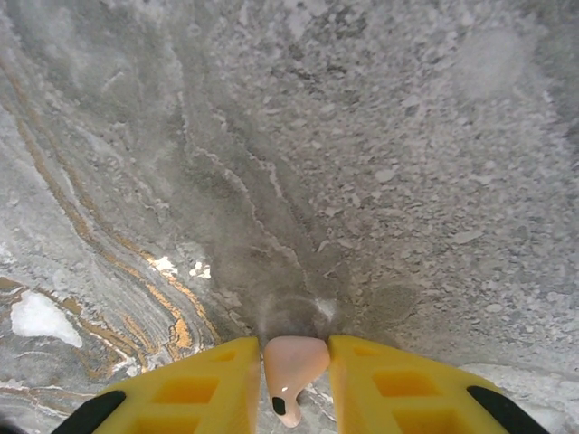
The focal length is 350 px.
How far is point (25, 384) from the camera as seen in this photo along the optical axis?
11.3 centimetres

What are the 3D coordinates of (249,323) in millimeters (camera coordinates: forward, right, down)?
(93, -11, 28)

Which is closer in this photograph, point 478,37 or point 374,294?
point 478,37

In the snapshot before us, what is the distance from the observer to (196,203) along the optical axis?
81 mm

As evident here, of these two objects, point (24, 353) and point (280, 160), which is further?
point (24, 353)

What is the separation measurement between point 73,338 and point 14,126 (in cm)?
6.1

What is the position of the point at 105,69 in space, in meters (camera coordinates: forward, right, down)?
(0.072, -0.038, -0.030)

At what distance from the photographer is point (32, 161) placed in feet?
0.268

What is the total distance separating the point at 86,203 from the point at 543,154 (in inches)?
3.94

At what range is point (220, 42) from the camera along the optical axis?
2.65 inches

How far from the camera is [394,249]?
0.080 metres

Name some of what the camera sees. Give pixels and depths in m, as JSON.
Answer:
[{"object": "pink earbud", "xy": [291, 362], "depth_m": 0.084}]

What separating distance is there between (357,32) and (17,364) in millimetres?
134

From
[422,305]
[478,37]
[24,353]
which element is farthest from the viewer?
[24,353]

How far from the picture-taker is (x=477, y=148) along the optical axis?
69 millimetres

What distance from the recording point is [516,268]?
78mm

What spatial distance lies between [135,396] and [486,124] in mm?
83

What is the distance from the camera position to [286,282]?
0.087m
